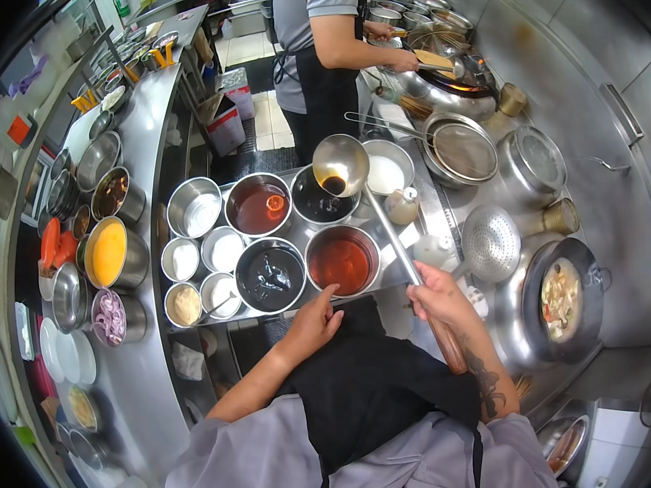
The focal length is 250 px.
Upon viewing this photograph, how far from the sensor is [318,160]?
0.562m

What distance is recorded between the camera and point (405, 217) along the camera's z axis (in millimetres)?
548

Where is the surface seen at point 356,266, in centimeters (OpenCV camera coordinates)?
(8.5, 6.1, 68.5)

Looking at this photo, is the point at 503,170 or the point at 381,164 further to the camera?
the point at 503,170

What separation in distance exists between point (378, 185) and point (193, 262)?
571 millimetres

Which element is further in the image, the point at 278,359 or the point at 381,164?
the point at 381,164

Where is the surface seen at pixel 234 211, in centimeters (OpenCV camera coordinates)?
(-25.2, -8.8, 66.1)

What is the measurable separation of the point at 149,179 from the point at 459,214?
1068 mm

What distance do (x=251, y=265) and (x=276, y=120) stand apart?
1439 millimetres

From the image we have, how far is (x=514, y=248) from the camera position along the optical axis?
0.693m

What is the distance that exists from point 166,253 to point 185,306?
156mm

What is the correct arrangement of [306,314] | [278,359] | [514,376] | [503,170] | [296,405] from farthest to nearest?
[503,170], [514,376], [306,314], [278,359], [296,405]

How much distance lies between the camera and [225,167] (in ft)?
5.391

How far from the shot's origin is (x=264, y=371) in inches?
15.04

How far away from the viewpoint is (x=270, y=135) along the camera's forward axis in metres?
1.660

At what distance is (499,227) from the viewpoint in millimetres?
723

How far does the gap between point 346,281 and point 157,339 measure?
1.835 feet

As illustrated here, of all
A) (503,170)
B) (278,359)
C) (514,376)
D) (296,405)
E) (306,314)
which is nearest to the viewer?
(296,405)

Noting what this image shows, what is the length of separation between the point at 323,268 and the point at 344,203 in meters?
0.193

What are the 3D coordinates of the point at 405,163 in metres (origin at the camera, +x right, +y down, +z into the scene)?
(0.226, -0.230, 0.668)

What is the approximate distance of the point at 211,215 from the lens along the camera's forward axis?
0.695 meters

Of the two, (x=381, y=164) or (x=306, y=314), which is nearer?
(x=306, y=314)

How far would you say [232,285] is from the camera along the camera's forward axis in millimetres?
655
